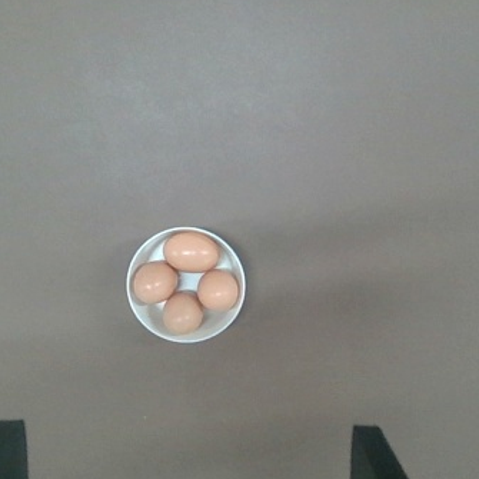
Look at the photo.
Operator: Is the white bowl at [149, 315] still farther away than 76 cm along the line the tool tip is pointing?
(A) No
(B) Yes
Robot: A
Operator: Tell me the sideways offset of the top egg at [190, 250] relative to the end effector.
(A) left 2.5 cm
(B) right 2.5 cm
Robot: A
Operator: gripper pushed 27 cm where it points... still short of the orange-brown egg at [185, 315]?
(A) Yes
(B) No
Robot: A
Operator: What's the sideways correction so the jaws line up with the white bowl at [149, 315]?
(A) left 6.9 cm
(B) right 6.9 cm
Robot: A
